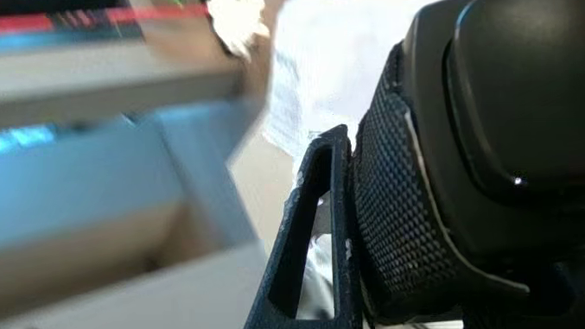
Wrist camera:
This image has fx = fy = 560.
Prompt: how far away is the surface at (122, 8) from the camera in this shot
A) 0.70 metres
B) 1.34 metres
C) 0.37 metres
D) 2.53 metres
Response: D

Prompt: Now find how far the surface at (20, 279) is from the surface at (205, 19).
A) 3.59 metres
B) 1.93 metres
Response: B

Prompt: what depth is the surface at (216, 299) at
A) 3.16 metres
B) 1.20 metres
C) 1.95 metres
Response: C

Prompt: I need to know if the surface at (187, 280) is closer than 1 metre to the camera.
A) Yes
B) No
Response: B

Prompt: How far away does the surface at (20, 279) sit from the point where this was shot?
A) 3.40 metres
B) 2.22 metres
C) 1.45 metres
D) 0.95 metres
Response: A

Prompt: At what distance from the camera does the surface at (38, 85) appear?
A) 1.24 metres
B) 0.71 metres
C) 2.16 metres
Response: C

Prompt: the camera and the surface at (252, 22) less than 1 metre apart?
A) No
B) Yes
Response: A

